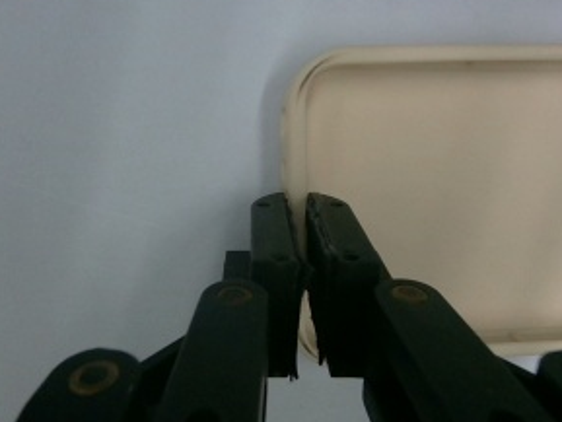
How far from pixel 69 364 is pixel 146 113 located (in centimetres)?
6.9

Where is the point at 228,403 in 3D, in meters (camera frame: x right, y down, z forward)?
(-0.006, 0.022, 0.048)

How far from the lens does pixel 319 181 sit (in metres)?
0.096

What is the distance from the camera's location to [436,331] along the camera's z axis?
6.2 centimetres

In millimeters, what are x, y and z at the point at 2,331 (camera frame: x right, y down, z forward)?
(-74, 32, 108)

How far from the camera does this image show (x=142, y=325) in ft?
0.371

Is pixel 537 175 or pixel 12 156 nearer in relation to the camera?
pixel 12 156

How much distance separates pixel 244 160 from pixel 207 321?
0.057 meters

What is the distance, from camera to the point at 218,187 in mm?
111

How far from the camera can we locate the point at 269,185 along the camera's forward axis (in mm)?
104

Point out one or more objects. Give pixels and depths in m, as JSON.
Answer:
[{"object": "cream phone case", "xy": [491, 195], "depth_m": 0.122}]

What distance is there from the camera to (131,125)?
0.347ft

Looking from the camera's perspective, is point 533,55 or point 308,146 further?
point 533,55

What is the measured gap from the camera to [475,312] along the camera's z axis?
0.109 metres

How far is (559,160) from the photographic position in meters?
0.123

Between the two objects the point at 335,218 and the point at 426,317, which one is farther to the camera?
the point at 335,218

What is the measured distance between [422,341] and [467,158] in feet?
0.246

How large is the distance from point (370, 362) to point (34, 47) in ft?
0.342
